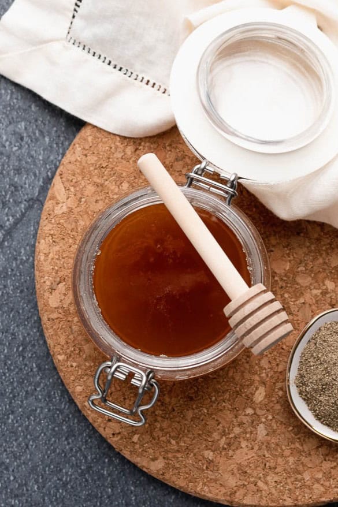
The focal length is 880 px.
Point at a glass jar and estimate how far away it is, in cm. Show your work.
Location: (121, 348)
Opposite edges: (104, 413), (211, 170)
Size in the image = √((211 − 104)² + (413 − 170)²) = 266 px
True size ≈ 14.2 cm
Depth = focal length × true size / size in the image = 880 × 14.2 / 266 = 47.0 cm
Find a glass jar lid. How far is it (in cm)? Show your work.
Location: (266, 87)
Opposite edges: (204, 52), (327, 122)
Size in the image = √((327 − 204)² + (122 − 52)²) = 142 px
True size ≈ 7.6 cm
Depth = focal length × true size / size in the image = 880 × 7.6 / 142 = 47.1 cm
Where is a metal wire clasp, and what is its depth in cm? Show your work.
Location: (122, 375)
Opposite edges: (95, 375), (151, 406)
Size in the image = √((151 − 95)² + (406 − 375)²) = 64 px
True size ≈ 3.4 cm
Depth = focal length × true size / size in the image = 880 × 3.4 / 64 = 46.8 cm
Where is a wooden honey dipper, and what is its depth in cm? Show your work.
Location: (245, 300)
Opposite edges: (143, 156), (274, 343)
Size in the image = √((274 − 143)² + (343 − 156)²) = 228 px
True size ≈ 11.1 cm
Depth = focal length × true size / size in the image = 880 × 11.1 / 228 = 42.8 cm
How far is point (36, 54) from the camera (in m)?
0.513
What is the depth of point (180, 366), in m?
0.464
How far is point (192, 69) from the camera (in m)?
0.463
